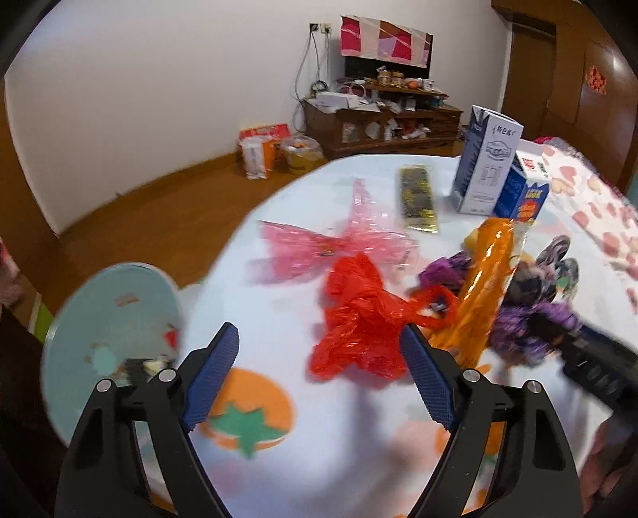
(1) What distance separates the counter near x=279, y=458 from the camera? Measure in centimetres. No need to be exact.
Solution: Relative to the camera, the counter near x=279, y=458 sits at a depth of 10cm.
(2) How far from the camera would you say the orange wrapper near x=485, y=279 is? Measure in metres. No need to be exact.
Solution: The estimated depth of the orange wrapper near x=485, y=279 from the camera is 0.14m.
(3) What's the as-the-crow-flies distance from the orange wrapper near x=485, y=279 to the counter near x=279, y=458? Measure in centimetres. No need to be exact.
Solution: From the orange wrapper near x=485, y=279 to the counter near x=279, y=458 it is 17cm.
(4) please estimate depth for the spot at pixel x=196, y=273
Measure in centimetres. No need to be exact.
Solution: From the viewpoint of this photo, the spot at pixel x=196, y=273 is 101cm away.
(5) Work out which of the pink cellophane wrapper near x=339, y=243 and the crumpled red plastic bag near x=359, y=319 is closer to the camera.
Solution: Of the pink cellophane wrapper near x=339, y=243 and the crumpled red plastic bag near x=359, y=319, the one in front from the camera's view is the crumpled red plastic bag.
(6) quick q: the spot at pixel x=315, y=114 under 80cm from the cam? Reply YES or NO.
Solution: NO.
